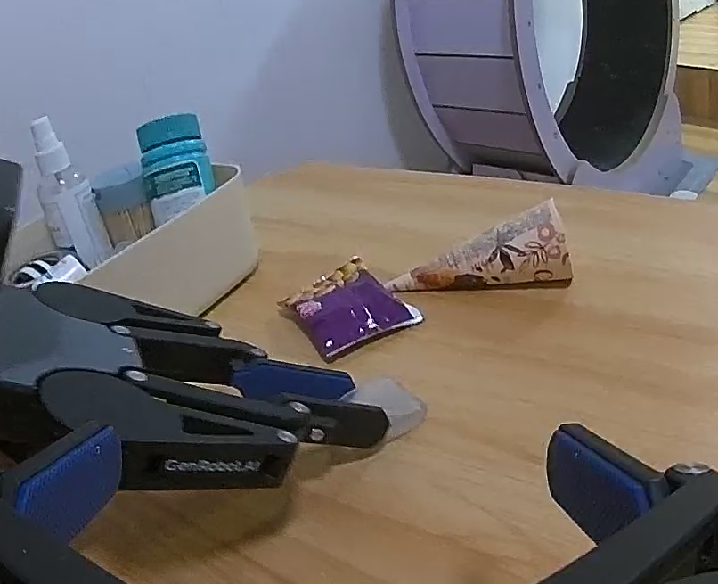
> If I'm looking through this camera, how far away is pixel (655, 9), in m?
I'd say 1.442 m.
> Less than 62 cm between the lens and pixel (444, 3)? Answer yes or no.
no
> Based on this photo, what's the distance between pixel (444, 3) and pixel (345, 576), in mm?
Close to 1052 mm.
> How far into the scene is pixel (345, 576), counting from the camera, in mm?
227 mm or so.
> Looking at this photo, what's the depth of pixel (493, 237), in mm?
I'd say 360 mm.
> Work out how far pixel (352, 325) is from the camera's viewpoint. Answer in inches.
About 13.8 in.
